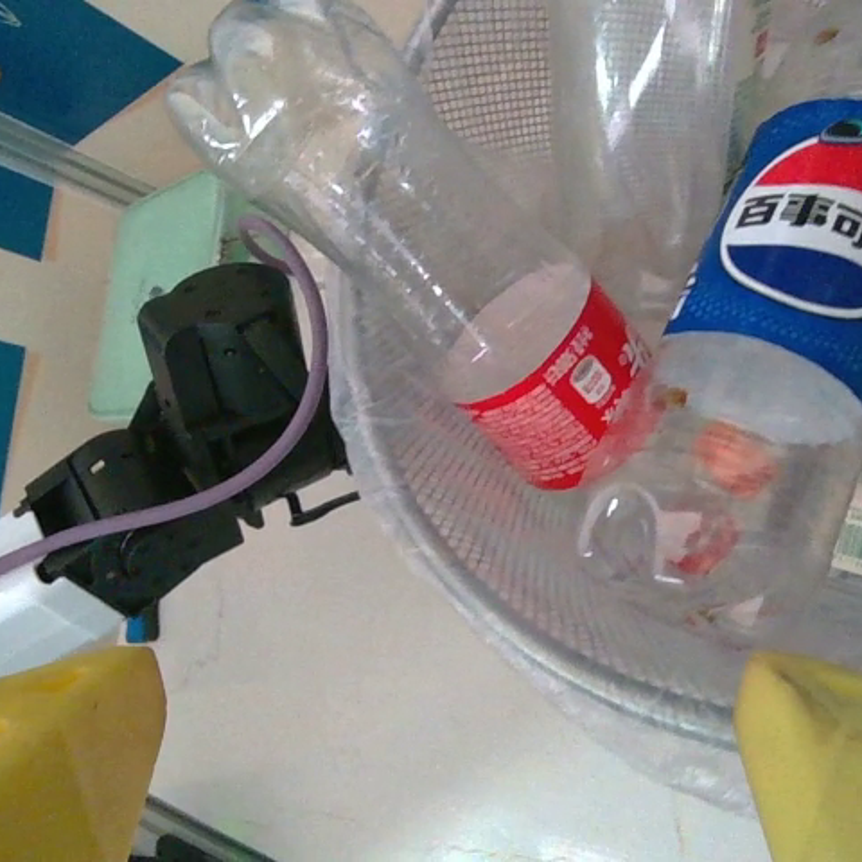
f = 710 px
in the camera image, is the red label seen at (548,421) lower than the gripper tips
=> No.
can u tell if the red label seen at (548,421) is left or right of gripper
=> Right.
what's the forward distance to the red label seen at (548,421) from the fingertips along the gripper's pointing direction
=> 11.9 cm.
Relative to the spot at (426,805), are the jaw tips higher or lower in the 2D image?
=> Higher.
